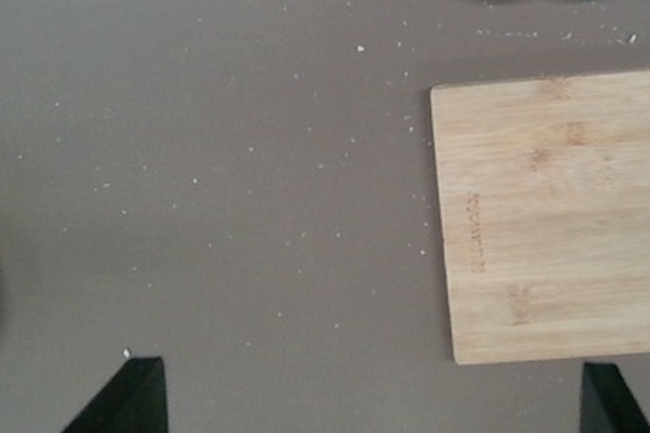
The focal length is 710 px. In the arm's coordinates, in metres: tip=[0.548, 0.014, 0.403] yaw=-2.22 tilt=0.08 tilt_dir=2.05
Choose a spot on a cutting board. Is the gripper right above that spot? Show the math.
Cutting board: pixel (587, 206)
Spot straight below the gripper: (425, 103)
Gap right in the picture ≈ 0.128 m
Gap up in the picture ≈ -0.081 m
Picture right, in the arm's axes = (cos(yaw), sin(yaw)) = (cos(-2.22), sin(-2.22)) = (-0.605, -0.797)
Picture up, in the arm's axes = (-sin(yaw), cos(yaw)) = (0.797, -0.605)
Move = gap right × picture right + gap up × picture up = 0.128 × (-0.605, -0.797) + (-0.081) × (0.797, -0.605) = (-0.142, -0.053) m
Target = tip + move = (0.548, 0.014) + (-0.142, -0.053) = (0.406, -0.039) m
Length of the move = √((-0.142)² + (-0.053)²) = 0.152 m
Lined up (within 0.02 m)? 0.152 ≥ 0.02, so no
